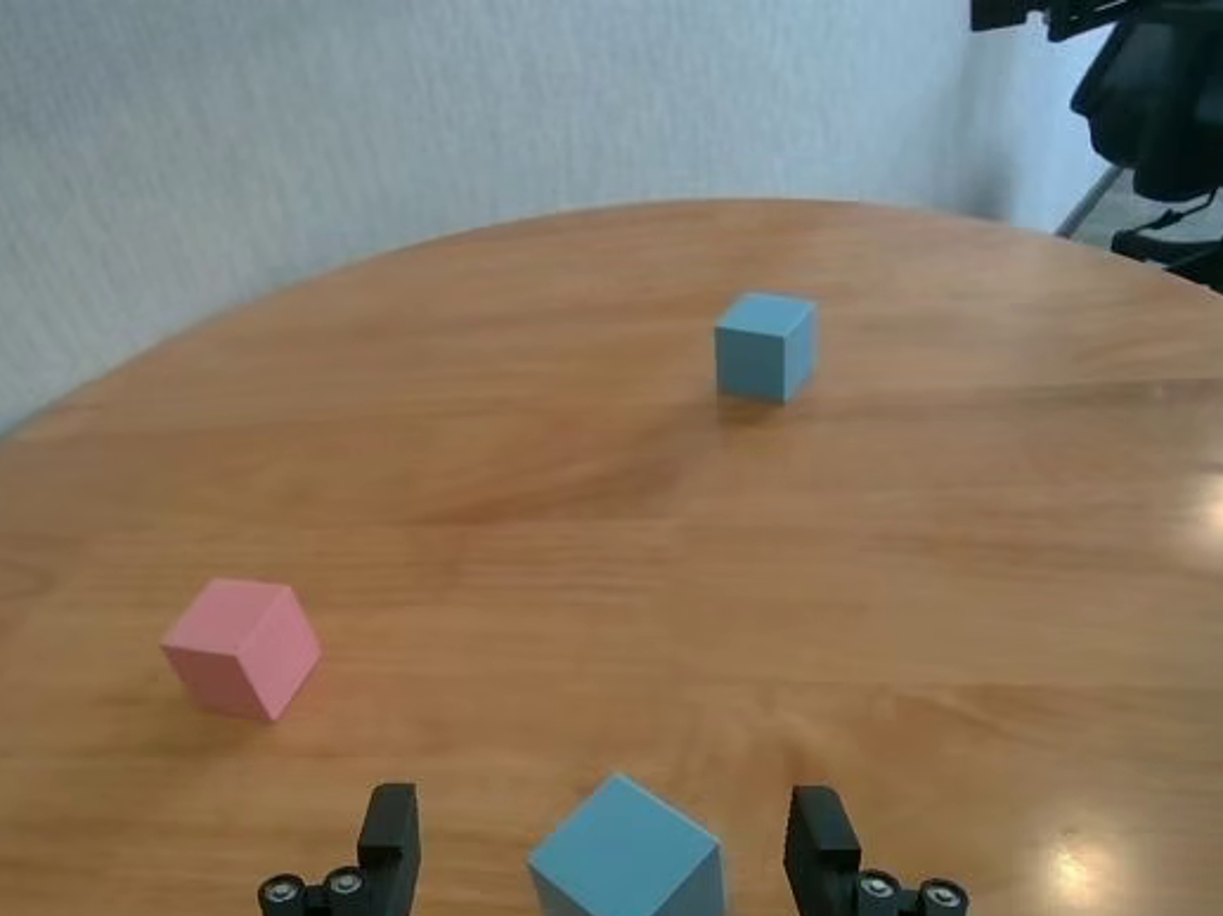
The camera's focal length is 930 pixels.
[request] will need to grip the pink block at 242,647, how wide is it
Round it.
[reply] 4 cm
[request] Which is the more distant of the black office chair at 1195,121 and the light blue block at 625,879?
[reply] the black office chair
